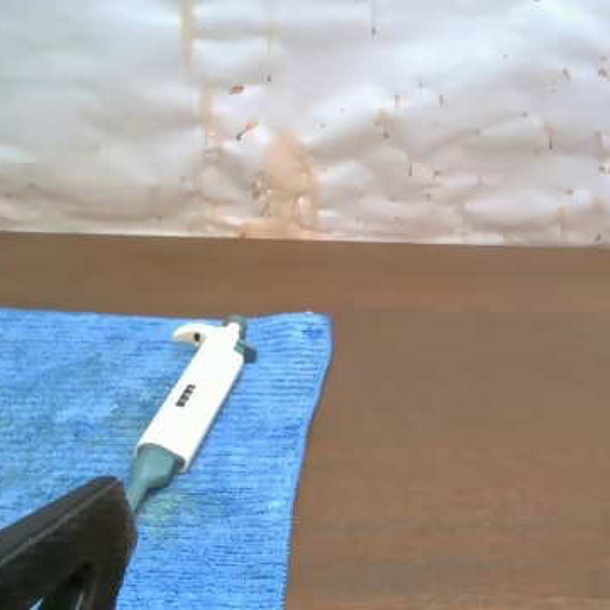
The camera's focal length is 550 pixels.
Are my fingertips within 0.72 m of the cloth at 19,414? yes
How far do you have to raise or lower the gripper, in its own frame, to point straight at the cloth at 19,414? 0.146 m down
